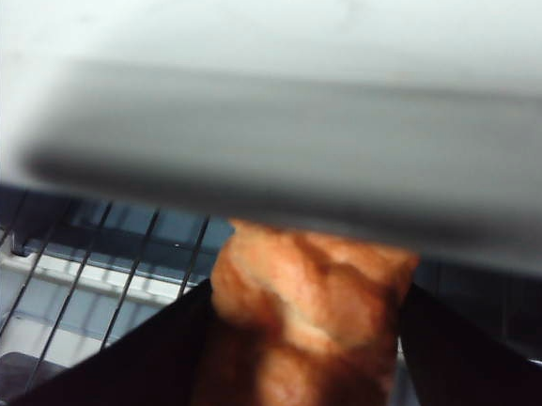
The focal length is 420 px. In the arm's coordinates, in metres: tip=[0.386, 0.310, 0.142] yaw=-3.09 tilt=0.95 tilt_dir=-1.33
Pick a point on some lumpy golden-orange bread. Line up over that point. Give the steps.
Lumpy golden-orange bread: pixel (301, 341)
Spot straight below the gripper: (306, 292)
Gap right in the picture ≈ 0.004 m
Gap up in the picture ≈ -0.018 m
Picture right, in the arm's axes = (cos(yaw), sin(yaw)) = (cos(-3.09), sin(-3.09)) = (-0.999, -0.052)
Picture up, in the arm's axes = (-sin(yaw), cos(yaw)) = (0.052, -0.999)
Move = gap right · picture right + gap up · picture up = 0.004 · (-0.999, -0.052) + (-0.018) · (0.052, -0.999) = (-0.005, 0.018) m
New position = tip + move = (0.386, 0.310) + (-0.005, 0.018) = (0.381, 0.328) m
Distance to move = √((-0.005)² + 0.018²) = 0.019 m
Lined up already (within 0.02 m)? 0.019 < 0.02, so yes
